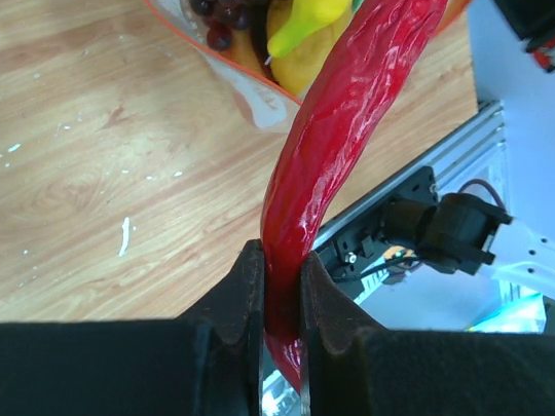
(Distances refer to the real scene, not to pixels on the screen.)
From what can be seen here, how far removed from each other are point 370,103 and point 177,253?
0.297m

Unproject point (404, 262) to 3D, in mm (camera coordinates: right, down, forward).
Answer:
(176, 75, 554)

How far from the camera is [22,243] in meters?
0.304

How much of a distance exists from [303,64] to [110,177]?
0.180m

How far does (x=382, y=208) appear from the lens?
524 mm

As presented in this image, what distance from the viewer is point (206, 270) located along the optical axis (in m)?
0.402

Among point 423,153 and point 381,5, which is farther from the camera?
point 423,153

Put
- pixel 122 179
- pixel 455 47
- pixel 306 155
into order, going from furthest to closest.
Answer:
pixel 455 47
pixel 122 179
pixel 306 155

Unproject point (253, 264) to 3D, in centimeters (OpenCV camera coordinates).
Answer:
(-0.7, 1.7, 11.9)

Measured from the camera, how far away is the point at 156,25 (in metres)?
0.327

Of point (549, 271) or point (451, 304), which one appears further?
point (451, 304)

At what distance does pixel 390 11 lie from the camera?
0.115 metres

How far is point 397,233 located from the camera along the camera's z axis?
1.652 feet

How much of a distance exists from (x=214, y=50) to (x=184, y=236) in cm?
16.8

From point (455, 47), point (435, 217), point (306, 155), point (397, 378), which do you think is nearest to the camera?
point (397, 378)

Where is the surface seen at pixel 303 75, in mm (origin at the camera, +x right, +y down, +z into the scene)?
(20, -102, 308)

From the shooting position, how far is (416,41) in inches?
4.67

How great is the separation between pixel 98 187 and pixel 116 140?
0.041 meters

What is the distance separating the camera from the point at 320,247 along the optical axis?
48.7cm

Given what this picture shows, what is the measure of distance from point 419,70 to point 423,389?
56.4cm

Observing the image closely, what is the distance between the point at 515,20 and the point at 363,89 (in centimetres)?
9.7

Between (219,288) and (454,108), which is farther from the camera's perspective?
(454,108)

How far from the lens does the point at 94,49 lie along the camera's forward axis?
1.002 feet
